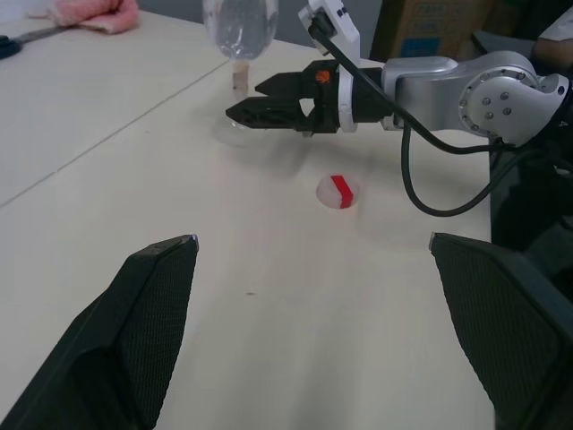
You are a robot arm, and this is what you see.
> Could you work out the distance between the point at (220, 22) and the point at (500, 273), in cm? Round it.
31
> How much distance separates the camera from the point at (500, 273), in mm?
71
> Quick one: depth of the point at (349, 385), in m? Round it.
0.21
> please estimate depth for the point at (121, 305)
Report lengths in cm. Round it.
6
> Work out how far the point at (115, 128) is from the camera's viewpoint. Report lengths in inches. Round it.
15
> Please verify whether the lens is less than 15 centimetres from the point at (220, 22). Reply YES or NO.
NO
